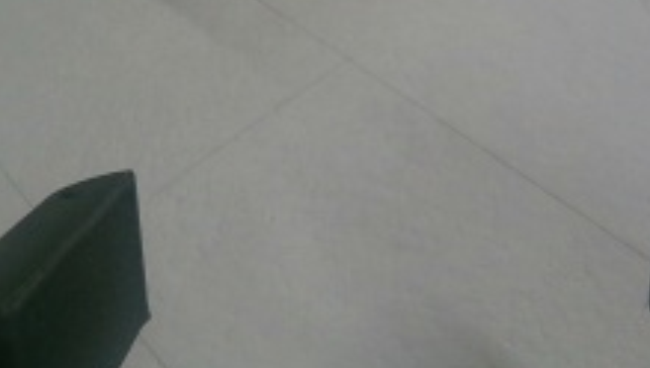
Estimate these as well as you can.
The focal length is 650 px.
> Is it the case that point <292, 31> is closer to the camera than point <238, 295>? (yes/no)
no
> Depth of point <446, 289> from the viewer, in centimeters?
approx. 14.7 cm
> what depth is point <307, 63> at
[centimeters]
approx. 19.2 cm
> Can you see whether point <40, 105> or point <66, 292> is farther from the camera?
point <40, 105>
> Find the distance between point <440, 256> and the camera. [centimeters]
approx. 15.1 cm
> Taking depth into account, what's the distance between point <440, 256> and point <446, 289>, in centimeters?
approx. 0.8 cm
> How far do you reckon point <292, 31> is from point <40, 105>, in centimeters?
approx. 7.7 cm
